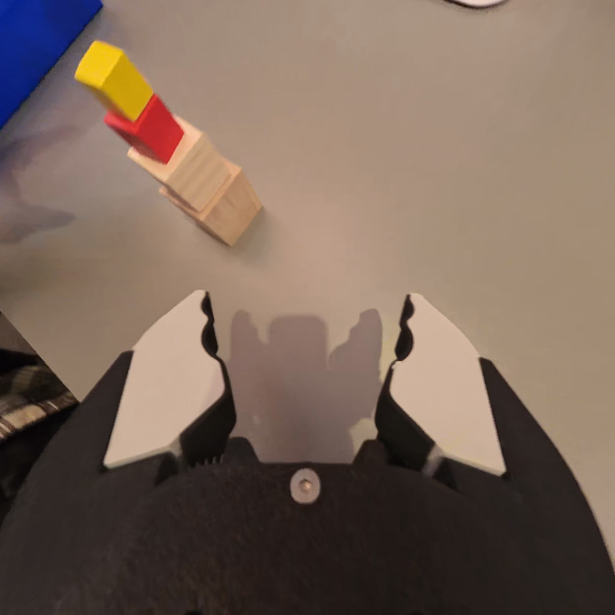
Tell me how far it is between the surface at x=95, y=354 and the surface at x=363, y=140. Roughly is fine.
Just about 0.33m.

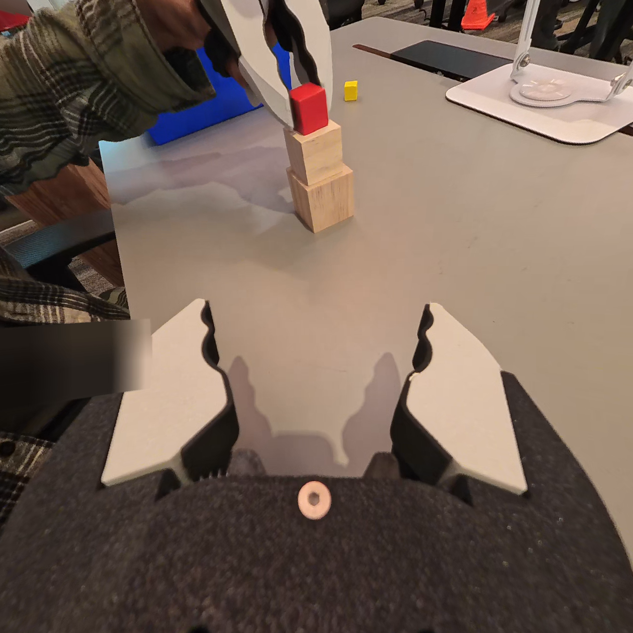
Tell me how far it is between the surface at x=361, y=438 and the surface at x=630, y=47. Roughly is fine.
Just about 3.40m.

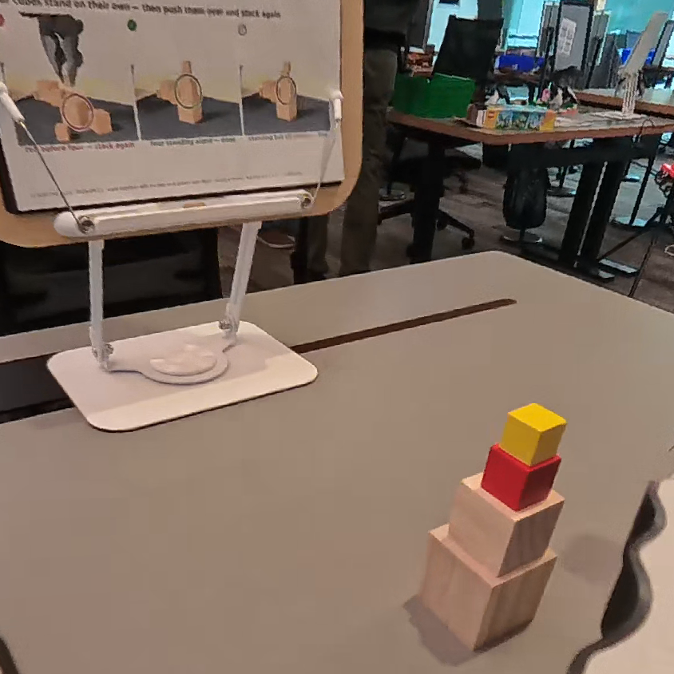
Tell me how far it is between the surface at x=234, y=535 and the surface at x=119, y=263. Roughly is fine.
Just about 1.05m.

